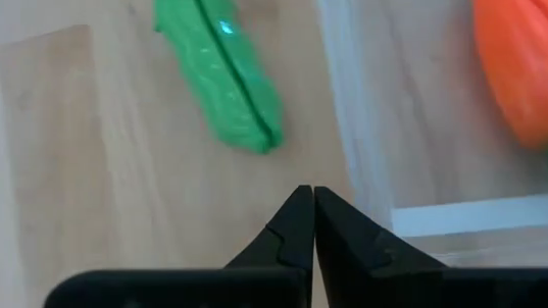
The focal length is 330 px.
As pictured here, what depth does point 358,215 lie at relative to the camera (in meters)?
0.08

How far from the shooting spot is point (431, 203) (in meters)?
0.14

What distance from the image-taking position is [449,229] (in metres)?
0.13

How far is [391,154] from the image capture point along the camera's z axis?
0.14 metres

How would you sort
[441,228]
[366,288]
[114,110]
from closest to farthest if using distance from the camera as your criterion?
[366,288] < [441,228] < [114,110]

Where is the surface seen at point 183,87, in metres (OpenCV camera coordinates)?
(-0.042, -0.031, 0.153)

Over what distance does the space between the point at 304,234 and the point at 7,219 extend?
0.506ft

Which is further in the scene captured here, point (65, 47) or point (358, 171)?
point (65, 47)

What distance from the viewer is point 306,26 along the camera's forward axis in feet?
0.49

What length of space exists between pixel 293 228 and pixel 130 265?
0.10 meters

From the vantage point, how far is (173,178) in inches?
5.85

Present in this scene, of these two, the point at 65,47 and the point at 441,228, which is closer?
the point at 441,228

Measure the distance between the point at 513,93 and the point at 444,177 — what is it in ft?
0.13

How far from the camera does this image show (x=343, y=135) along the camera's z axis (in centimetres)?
14.2

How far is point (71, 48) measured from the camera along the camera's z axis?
0.16 metres

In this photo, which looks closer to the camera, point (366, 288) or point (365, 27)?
point (366, 288)

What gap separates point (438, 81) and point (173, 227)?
0.431 feet

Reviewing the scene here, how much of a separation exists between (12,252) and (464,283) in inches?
7.29

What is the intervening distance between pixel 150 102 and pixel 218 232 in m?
0.07

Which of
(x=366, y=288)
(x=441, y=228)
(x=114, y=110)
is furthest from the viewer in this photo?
(x=114, y=110)

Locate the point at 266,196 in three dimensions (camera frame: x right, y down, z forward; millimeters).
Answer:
(-3, 18, 143)

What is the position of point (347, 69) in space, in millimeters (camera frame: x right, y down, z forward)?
(33, -37, 145)

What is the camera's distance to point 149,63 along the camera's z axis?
0.512 ft
